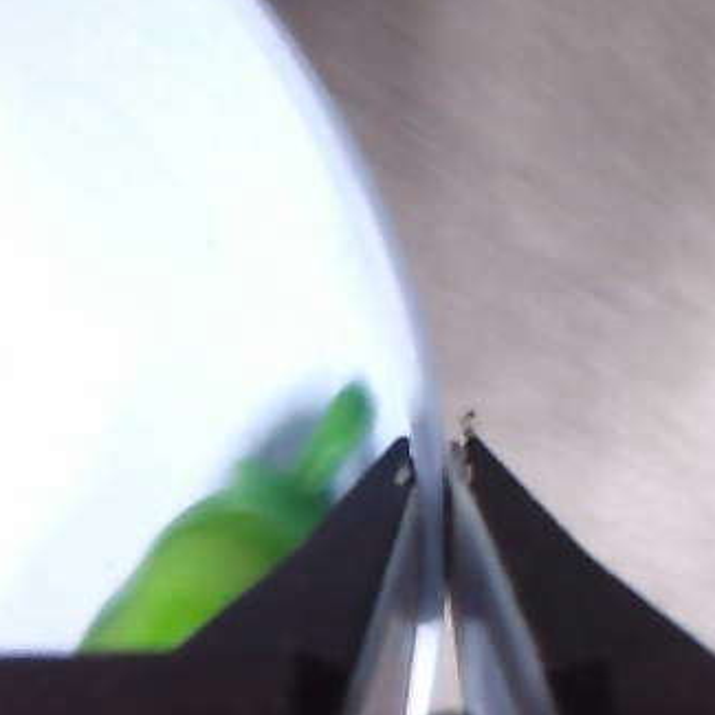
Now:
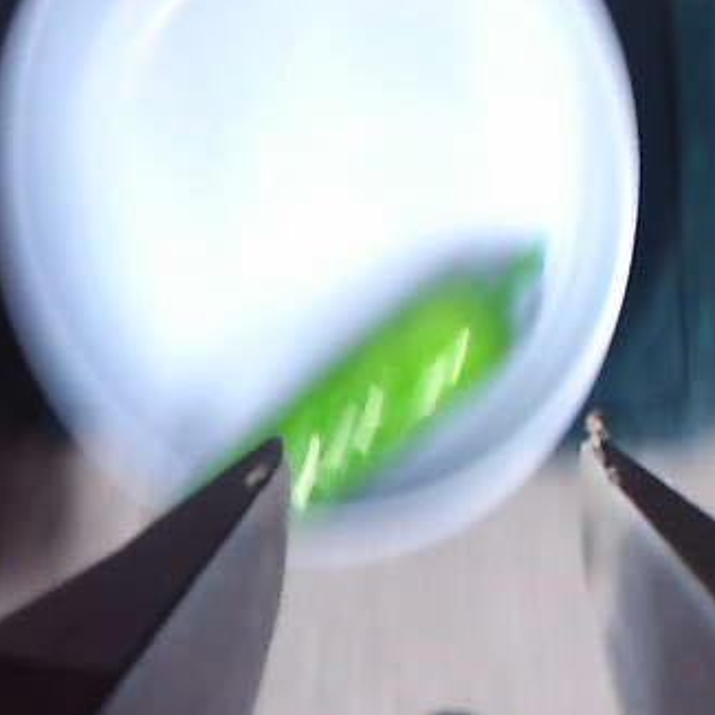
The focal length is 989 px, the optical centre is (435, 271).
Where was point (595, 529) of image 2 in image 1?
on the gripper
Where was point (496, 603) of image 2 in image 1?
[495, 98]
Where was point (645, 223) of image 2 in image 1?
out of view
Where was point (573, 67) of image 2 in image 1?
out of view
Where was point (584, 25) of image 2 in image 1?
out of view
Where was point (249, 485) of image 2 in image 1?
on the gripper
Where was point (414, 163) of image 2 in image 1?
out of view
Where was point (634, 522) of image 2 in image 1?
on the gripper
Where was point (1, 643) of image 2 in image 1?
on the gripper
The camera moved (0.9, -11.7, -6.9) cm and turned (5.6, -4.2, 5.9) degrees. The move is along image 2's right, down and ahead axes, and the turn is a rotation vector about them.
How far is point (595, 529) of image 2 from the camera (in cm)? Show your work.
In image 1: it moves with the camera, so can't triangulate
Depth ≈ 12.1 cm
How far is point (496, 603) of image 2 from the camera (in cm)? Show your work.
In image 1: (495, 98)
Lens distortion: small
Corrected for the turn = (495, 98) rotated by (-5.6, 4.2, -5.9) degrees = (554, 186)
Shift in y = 186 − 603 = -417 px
Pixels from centre = 186 − 271 = -85 px
Depth = (focal length × move down − pixels from centre × move ahead) ÷ shift = (989 × (-11.7) − (-85) × (-6.9)) ÷ (-417) = (-11571.3 − 586.5) ÷ (-417) = -12157.8 ÷ (-417) = 29.2 cm
